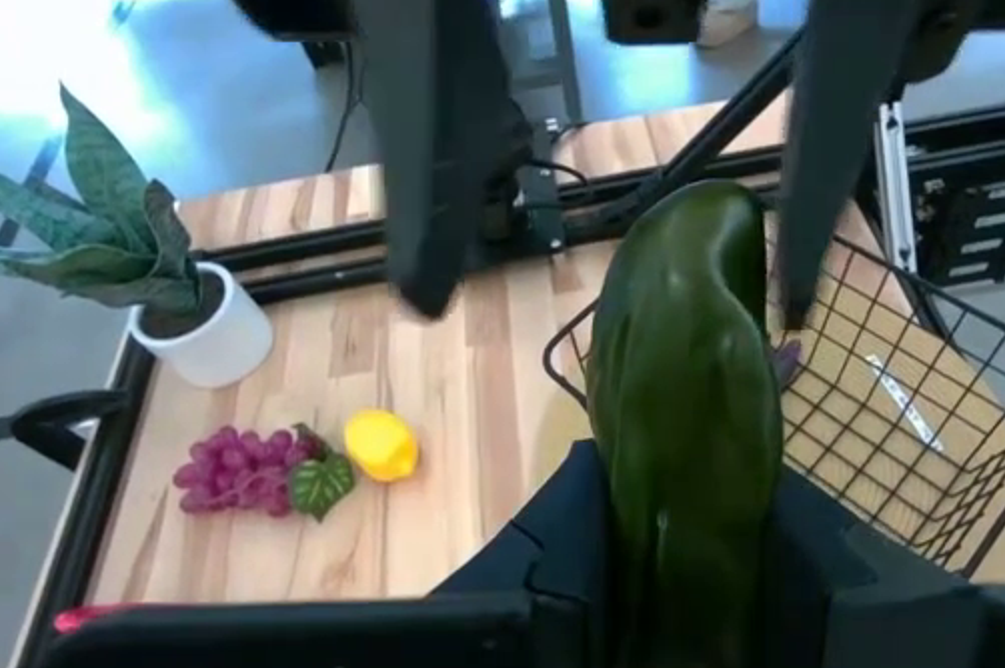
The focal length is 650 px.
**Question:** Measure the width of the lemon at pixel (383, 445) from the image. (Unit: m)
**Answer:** ~0.058 m

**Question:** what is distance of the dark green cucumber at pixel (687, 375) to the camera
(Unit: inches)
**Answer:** ~3.1 in

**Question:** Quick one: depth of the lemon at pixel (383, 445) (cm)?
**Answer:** ~51.5 cm

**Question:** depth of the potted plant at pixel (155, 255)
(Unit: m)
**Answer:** ~0.508 m

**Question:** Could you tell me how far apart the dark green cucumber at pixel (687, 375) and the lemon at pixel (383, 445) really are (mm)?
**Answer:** ~478 mm

